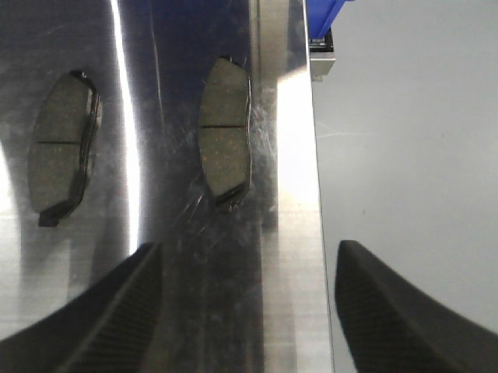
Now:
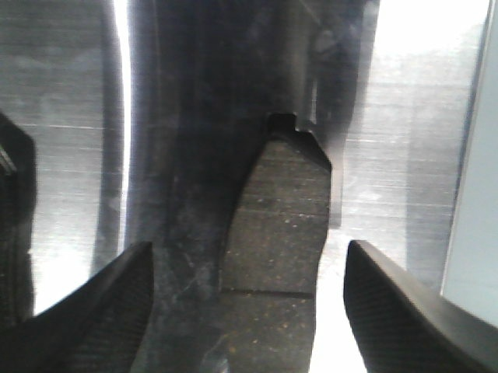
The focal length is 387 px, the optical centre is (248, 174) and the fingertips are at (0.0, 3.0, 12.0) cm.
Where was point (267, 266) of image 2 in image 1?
[220, 112]
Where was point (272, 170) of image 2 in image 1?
[219, 69]
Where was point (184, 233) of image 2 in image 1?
[180, 115]
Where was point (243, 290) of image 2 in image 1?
[209, 125]
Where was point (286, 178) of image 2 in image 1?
[225, 71]
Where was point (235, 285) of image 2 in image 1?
[205, 123]
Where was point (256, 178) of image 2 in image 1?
[212, 72]
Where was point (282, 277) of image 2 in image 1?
[227, 117]
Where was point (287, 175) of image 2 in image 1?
[226, 70]
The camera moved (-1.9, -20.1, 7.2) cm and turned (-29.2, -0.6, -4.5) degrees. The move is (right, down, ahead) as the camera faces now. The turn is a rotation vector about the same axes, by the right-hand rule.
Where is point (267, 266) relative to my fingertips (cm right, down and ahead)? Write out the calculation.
Match in image 1: (220, 112)
Lens distortion: small
With the camera's turn undone = (220, 112) rotated by (29.2, 0.6, 4.5) degrees = (233, -134)
Disparity in y = -134 - 266 = -400 px
Pixels from centre = -134 - 174 = -308 px
Depth = (focal length * move down - pixels from centre * move ahead) / disparity = (387 * (-20.1) - (-308) * 7.2) / (-400) = (-7778.7 - (-2217.6)) / (-400) = -5561.1 / (-400) = 13.9 cm
Right of the camera = (x - centre x) * depth / focal length = (267 - 248) * 13.9 / 387 = 0.7 cm
Down from the camera = (y - centre y) * depth / focal length = (266 - 174) * 13.9 / 387 = 3.3 cm
From the fingertips = (right, down, depth) - fingertips = (0.7, 3.3, 13.9) - (0.0, 3.0, 12.0) = (0.7, 0.3, 1.9) cm
Between the fingers? no
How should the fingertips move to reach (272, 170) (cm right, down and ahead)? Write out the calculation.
Match in image 1: (219, 69)
Lens distortion: small
With the camera's turn undone = (219, 69) rotated by (29.2, 0.6, 4.5) degrees = (235, -207)
Disparity in y = -207 - 170 = -377 px
Pixels from centre = -207 - 174 = -381 px
Depth = (focal length * move down - pixels from centre * move ahead) / disparity = (387 * (-20.1) - (-381) * 7.2) / (-377) = (-7778.7 - (-2743.2)) / (-377) = -5035.5 / (-377) = 13.4 cm
Right of the camera = (x - centre x) * depth / focal length = (272 - 248) * 13.4 / 387 = 0.8 cm
Down from the camera = (y - centre y) * depth / focal length = (170 - 174) * 13.4 / 387 = -0.1 cm
From the fingertips = (right, down, depth) - fingertips = (0.8, -0.1, 13.4) - (0.0, 3.0, 12.0) = (0.8, -3.1, 1.4) cm
Between the fingers? no
